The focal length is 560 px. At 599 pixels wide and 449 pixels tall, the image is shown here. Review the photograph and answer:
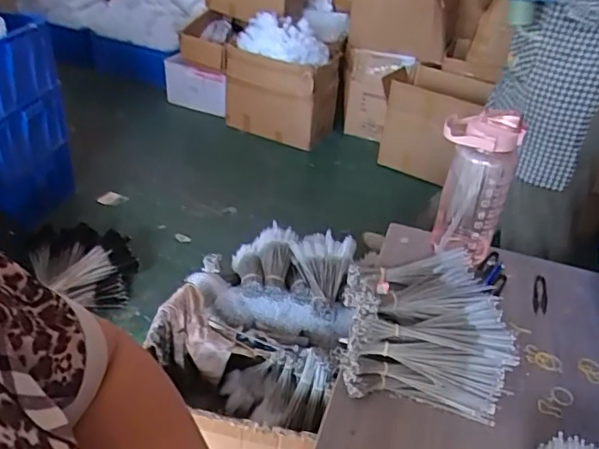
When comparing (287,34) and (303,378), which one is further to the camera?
(287,34)

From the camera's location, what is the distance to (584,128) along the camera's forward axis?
1.618 metres

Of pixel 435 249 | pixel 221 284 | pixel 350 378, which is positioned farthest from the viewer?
pixel 221 284

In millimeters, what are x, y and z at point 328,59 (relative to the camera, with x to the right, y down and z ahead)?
(138, -787, 2659)

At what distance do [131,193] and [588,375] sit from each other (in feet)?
6.583

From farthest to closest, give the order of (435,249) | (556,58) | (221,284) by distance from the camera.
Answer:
(556,58)
(221,284)
(435,249)

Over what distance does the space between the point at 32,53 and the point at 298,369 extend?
60.54 inches

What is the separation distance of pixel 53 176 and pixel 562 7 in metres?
1.792

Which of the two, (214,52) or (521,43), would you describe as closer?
(521,43)

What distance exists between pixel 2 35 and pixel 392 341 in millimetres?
1669

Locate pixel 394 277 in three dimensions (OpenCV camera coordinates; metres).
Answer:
(0.171, 0.095, 1.001)

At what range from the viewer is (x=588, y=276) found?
3.454ft

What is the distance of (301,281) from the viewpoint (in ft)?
4.337

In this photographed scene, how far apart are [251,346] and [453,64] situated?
207.3 centimetres

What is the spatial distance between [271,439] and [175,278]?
1.153 m

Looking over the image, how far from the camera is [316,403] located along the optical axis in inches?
44.02

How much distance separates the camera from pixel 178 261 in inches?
82.12

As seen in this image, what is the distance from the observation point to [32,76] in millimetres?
2001

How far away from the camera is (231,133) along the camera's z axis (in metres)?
2.927

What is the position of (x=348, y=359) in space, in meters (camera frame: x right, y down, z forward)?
(0.069, 0.189, 0.782)

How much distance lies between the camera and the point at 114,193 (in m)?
2.378

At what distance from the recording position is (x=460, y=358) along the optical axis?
2.526ft

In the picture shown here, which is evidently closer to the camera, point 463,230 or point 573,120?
point 463,230
